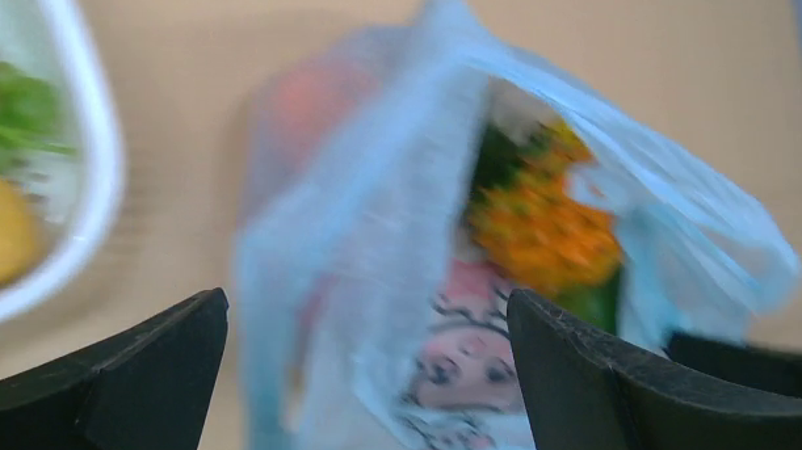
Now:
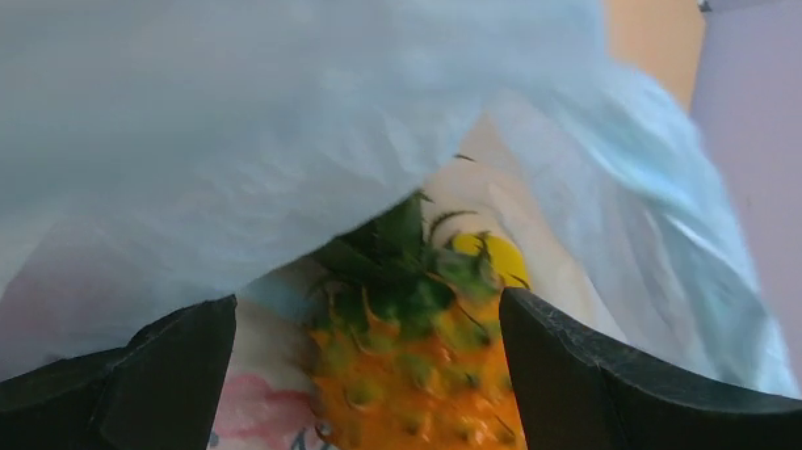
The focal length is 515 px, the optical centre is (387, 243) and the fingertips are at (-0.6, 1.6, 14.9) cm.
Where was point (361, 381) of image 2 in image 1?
[499, 228]
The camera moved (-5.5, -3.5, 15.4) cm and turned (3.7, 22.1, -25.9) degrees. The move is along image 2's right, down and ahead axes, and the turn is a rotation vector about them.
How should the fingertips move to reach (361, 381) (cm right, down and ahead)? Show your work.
In image 1: (499, 228)
Lens distortion: small
With the camera's turn undone = (499, 228) rotated by (-3.7, -22.1, 25.9) degrees = (292, 266)
Parallax in y = 266 - 381 = -115 px
Pixels from centre = 266 - 243 = 23 px
Depth = (focal length · move down - pixels from centre · move ahead) / parallax = (515 · (-3.5) - 23 · 15.4) / (-115) = (-1802.5 - 354.2) / (-115) = -2156.7 / (-115) = 18.8 cm
Right of the camera = (x - centre x) · depth / focal length = (361 - 387) · 18.8 / 515 = -0.9 cm
Down from the camera = (y - centre y) · depth / focal length = (381 - 243) · 18.8 / 515 = 5.0 cm
From the fingertips = (right, down, depth) - fingertips = (-0.9, 5.0, 18.8) - (-0.6, 1.6, 14.9) = (-0.3, 3.4, 3.9) cm
Between the fingers? no
